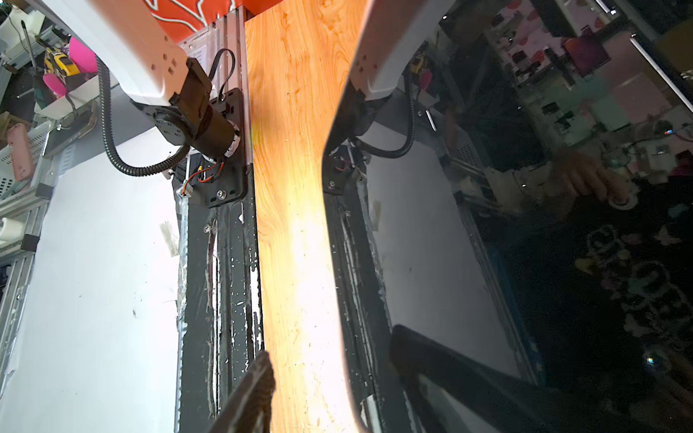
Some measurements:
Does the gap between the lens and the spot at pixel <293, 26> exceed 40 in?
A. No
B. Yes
A. No
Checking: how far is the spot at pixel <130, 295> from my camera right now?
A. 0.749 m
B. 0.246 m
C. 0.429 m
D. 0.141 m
C. 0.429 m
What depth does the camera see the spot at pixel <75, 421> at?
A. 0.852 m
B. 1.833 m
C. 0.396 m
C. 0.396 m
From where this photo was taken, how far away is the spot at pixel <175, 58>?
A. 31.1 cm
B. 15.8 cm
A. 31.1 cm
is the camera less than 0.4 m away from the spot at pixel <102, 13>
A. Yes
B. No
A. Yes
